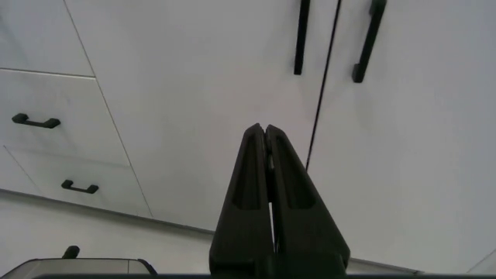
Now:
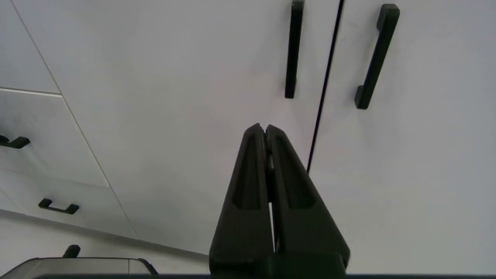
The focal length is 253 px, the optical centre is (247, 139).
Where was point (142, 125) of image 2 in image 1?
[166, 104]
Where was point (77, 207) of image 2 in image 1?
[97, 187]
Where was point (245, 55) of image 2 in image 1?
[260, 38]
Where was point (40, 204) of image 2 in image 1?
[63, 185]
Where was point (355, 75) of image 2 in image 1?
[352, 54]
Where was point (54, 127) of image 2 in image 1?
[84, 108]
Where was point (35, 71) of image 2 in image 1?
[73, 56]
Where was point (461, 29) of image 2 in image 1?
[436, 14]
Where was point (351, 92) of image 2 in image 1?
[349, 69]
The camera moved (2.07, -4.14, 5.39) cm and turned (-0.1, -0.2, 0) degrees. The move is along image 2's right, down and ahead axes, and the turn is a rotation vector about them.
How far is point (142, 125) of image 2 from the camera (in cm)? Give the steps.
Match in image 1: (166, 104)
Lens distortion: small
Corrected for the turn = (166, 104) rotated by (0.1, 0.2, 0) degrees = (167, 104)
Disparity in x = 167 - 142 = 25 px
Pixels from centre = 167 - 247 = -80 px
Depth = (focal length * move right - pixels from centre * move ahead) / disparity = (253 * 2.07 - (-80) * 5.39) / 25 = (523.71 - (-431.2)) / 25 = 954.91 / 25 = 38.2 cm
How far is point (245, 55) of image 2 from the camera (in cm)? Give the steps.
Match in image 1: (260, 38)
Lens distortion: small
Corrected for the turn = (260, 38) rotated by (0.1, 0.2, 0) degrees = (261, 37)
Disparity in y = 37 - 55 = -18 px
Pixels from centre = 37 - 139 = -102 px
Depth = (focal length * move down - pixels from centre * move ahead) / disparity = (253 * (-4.14) - (-102) * 5.39) / (-18) = (-1047.42 - (-549.78)) / (-18) = -497.64 / (-18) = 27.6 cm
